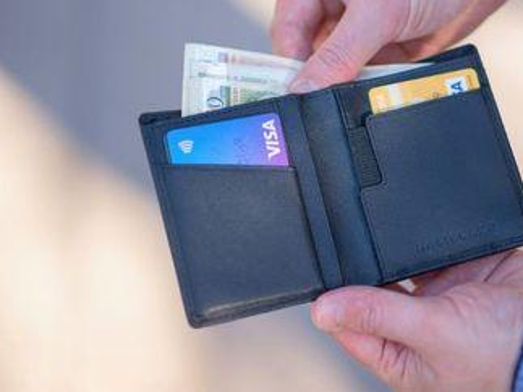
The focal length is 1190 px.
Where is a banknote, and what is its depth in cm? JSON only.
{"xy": [245, 76], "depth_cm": 57.9}
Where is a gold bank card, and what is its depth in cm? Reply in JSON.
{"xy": [421, 89], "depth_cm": 56.7}
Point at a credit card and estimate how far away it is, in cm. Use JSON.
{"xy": [230, 143], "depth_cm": 54.0}
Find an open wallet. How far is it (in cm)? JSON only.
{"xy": [340, 195], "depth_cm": 55.0}
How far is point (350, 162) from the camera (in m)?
0.553
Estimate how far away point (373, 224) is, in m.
0.546
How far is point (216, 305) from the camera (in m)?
0.526
